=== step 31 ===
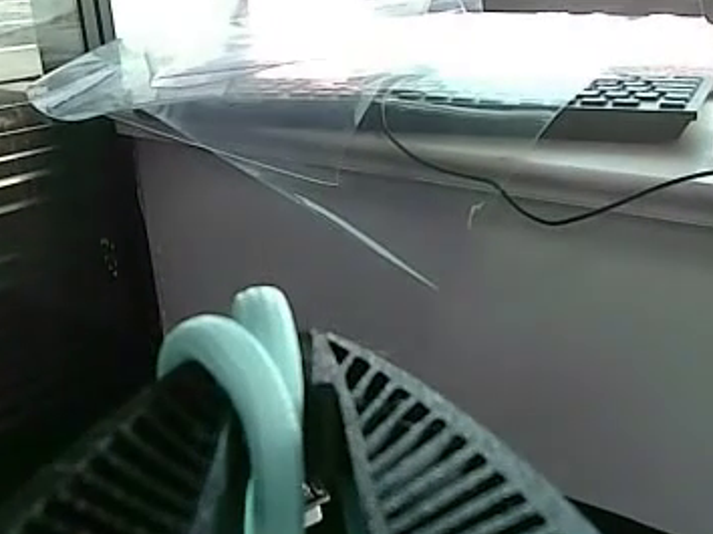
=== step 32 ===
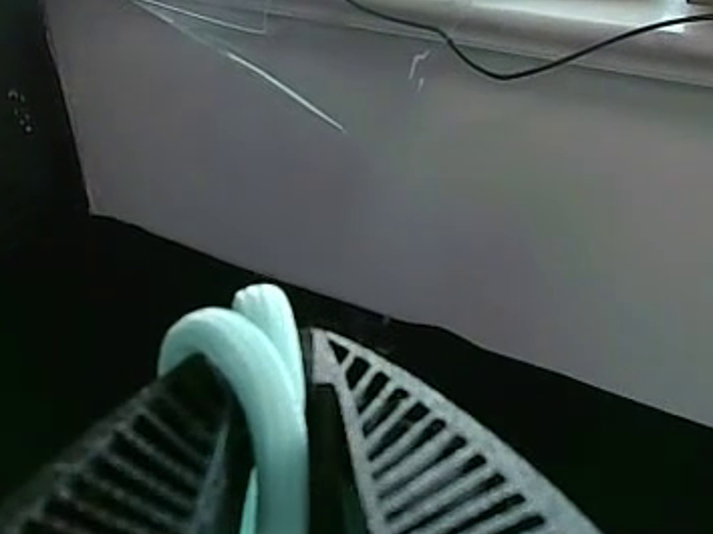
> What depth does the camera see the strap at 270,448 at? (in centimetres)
11.7
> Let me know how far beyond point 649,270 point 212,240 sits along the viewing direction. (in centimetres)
27.3
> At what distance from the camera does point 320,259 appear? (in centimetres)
73.9
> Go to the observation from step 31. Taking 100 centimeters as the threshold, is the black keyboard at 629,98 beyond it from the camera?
no
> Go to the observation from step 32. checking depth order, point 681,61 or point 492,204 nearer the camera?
point 681,61
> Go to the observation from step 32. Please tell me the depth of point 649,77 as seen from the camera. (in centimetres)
47.7
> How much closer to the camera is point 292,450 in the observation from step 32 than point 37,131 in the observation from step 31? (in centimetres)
75.9
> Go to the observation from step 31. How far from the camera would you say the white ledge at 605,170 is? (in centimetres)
54.8
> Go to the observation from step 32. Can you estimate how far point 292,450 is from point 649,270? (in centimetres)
47.0
